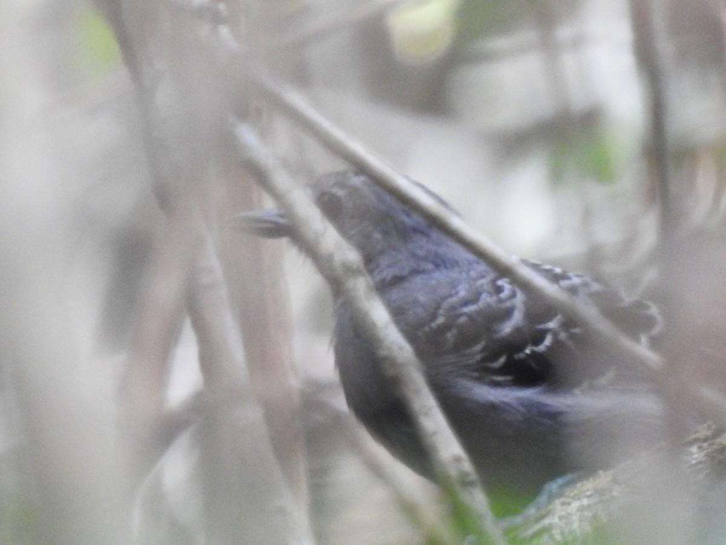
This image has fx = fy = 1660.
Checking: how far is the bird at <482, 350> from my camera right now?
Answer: about 45.4 cm
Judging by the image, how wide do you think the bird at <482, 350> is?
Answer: about 6.5 cm
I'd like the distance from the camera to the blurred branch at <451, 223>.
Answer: about 35.8 cm
